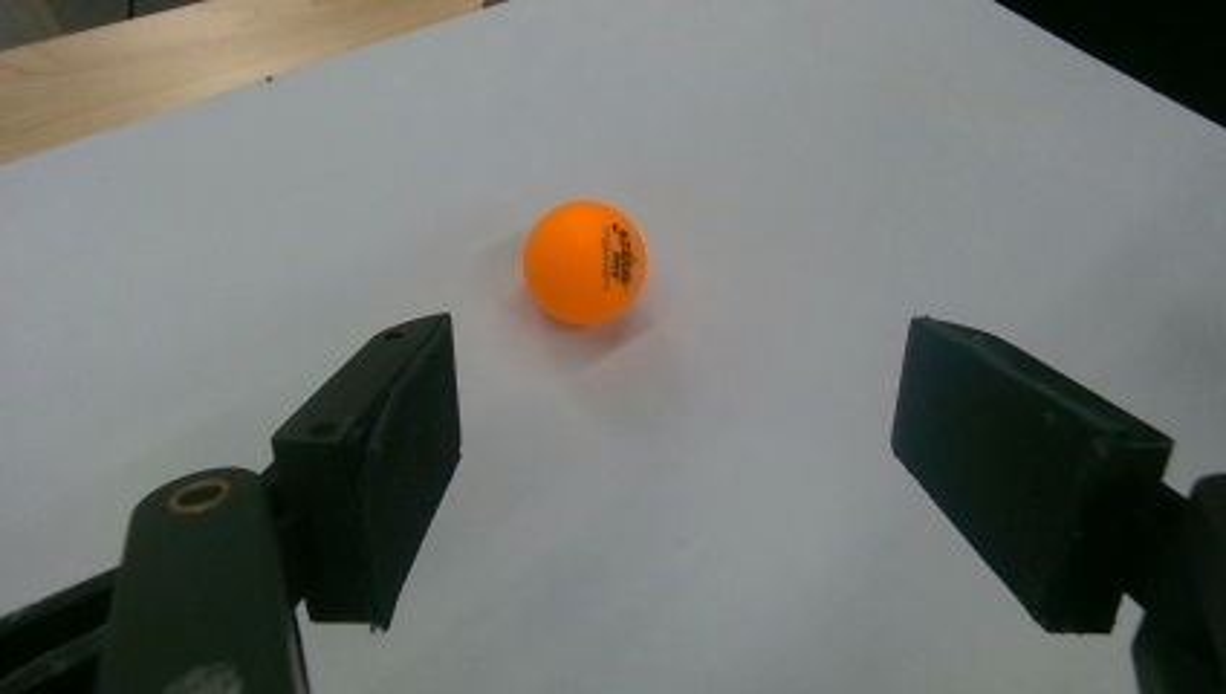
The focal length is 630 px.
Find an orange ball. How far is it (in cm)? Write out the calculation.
Location: (585, 253)
Endpoints: (540, 219), (626, 305)
Apparent span = sqrt((626 - 540)^2 + (305 - 219)^2) = 122 px
True span: about 3.8 cm
Distance from the camera = focal length * true span / apparent span = 630 * 3.8 / 122 = 19.6 cm
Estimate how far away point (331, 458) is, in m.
0.065
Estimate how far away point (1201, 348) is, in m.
0.254
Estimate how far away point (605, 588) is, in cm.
17.2
